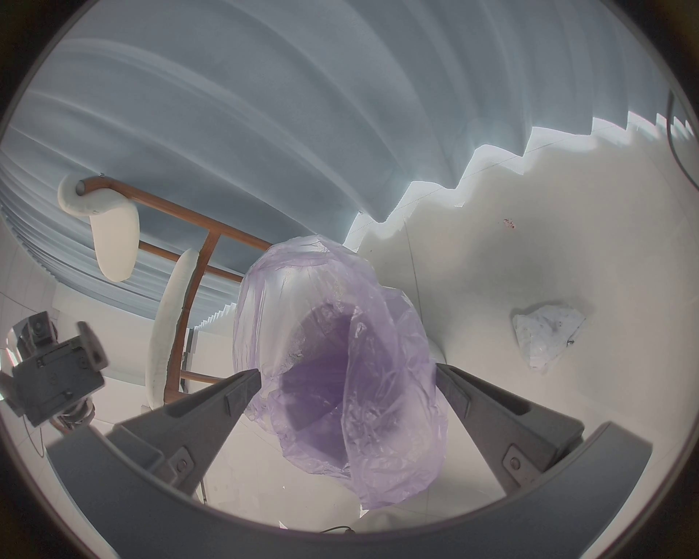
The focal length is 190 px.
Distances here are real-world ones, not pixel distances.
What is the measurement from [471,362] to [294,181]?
582 mm

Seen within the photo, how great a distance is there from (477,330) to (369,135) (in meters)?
0.47

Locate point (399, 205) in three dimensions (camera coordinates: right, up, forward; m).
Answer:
(0.151, 0.224, 0.528)

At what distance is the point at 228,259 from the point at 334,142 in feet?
1.94

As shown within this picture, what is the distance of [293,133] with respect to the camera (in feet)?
0.97

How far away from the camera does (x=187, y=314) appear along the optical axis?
39.1 centimetres

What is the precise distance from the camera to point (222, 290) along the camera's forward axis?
3.273 ft

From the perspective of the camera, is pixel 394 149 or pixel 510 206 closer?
pixel 510 206

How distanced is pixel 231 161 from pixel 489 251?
605 millimetres

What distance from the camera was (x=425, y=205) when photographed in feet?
1.58

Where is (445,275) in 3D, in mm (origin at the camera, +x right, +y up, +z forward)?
(217, 10, 394)

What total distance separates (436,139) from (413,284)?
1.066ft

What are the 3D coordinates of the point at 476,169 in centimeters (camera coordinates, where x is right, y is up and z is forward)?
(33.5, 29.1, 38.9)

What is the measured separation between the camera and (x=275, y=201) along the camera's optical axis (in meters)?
0.46

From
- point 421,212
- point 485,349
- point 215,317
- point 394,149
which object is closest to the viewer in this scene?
point 485,349

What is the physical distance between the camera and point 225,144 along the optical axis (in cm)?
31.4

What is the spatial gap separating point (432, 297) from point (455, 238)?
0.15m

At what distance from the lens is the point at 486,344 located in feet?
0.97

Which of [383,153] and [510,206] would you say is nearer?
[510,206]

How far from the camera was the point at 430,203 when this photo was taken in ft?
1.55

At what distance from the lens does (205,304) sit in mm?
1308

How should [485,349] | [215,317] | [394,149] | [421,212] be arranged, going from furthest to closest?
[215,317], [421,212], [394,149], [485,349]

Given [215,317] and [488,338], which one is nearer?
[488,338]
